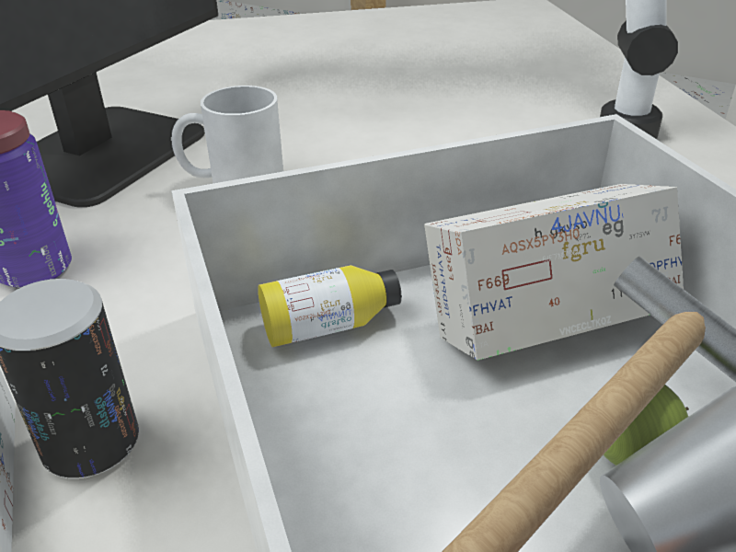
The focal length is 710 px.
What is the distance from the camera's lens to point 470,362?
1.832ft

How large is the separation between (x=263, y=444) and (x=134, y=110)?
2.008ft

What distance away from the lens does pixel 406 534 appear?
43.5 centimetres

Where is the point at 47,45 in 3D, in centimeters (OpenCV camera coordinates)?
(-33.7, -24.2, 75.0)

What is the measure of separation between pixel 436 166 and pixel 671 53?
0.377 metres

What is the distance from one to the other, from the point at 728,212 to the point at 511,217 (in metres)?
0.167

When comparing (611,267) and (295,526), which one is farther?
(611,267)

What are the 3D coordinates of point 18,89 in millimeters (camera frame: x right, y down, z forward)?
(-358, -191, 732)

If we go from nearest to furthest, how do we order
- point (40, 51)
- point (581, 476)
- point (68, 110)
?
1. point (581, 476)
2. point (40, 51)
3. point (68, 110)

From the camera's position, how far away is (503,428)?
0.503m

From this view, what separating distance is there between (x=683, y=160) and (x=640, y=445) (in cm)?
25.8

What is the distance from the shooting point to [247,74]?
108.1 cm

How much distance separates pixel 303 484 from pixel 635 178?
394 millimetres

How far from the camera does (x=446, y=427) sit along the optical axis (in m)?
0.504

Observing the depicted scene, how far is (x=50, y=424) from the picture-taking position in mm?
440

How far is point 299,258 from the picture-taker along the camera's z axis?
611 millimetres

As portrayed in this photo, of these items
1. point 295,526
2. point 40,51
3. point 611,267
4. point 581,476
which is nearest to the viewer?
point 581,476

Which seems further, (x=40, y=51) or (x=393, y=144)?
(x=393, y=144)

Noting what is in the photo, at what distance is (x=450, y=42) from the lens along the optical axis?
118.8 cm

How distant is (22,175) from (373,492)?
388 mm

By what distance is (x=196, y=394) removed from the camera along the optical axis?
21.16 inches

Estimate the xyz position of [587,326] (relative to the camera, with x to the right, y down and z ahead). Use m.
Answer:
(0.166, 0.038, 0.542)
